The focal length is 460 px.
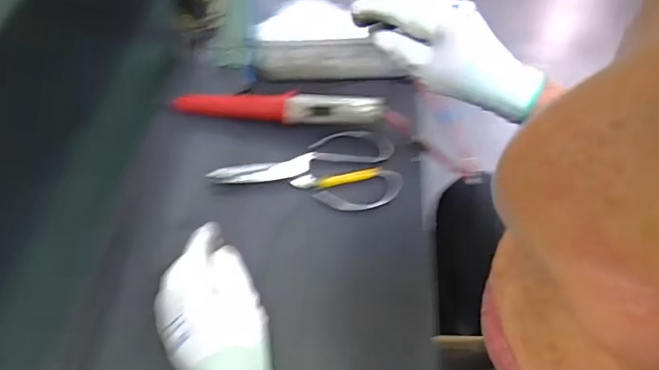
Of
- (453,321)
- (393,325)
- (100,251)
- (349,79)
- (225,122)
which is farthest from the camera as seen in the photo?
(453,321)

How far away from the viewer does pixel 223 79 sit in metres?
0.63

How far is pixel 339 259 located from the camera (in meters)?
0.47

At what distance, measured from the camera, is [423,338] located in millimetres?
446

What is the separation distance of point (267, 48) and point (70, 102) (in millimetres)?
279

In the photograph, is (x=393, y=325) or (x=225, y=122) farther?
(x=225, y=122)

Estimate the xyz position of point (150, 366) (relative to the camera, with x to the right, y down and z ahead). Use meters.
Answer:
(-0.165, 0.167, 0.406)

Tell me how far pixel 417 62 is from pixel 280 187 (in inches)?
7.79

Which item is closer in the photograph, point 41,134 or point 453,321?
point 41,134

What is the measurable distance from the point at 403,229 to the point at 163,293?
24.8 centimetres

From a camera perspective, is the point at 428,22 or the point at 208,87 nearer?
the point at 428,22

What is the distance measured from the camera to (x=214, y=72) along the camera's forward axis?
24.61 inches

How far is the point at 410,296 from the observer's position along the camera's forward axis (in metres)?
0.46

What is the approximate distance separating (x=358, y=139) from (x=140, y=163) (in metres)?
0.27

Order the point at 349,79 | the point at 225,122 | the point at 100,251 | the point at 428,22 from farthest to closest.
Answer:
the point at 349,79 > the point at 225,122 > the point at 100,251 > the point at 428,22

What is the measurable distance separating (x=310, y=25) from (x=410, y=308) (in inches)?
16.78

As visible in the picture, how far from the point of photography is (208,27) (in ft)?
2.11

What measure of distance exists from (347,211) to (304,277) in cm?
8.9

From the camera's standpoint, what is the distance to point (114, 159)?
646 millimetres

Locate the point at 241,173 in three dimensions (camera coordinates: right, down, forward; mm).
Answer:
(-101, -13, 520)

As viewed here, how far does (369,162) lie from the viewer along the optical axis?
1.785 feet

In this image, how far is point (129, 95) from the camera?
62.1cm

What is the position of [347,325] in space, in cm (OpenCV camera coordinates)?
(1.7, 13.9, 45.2)
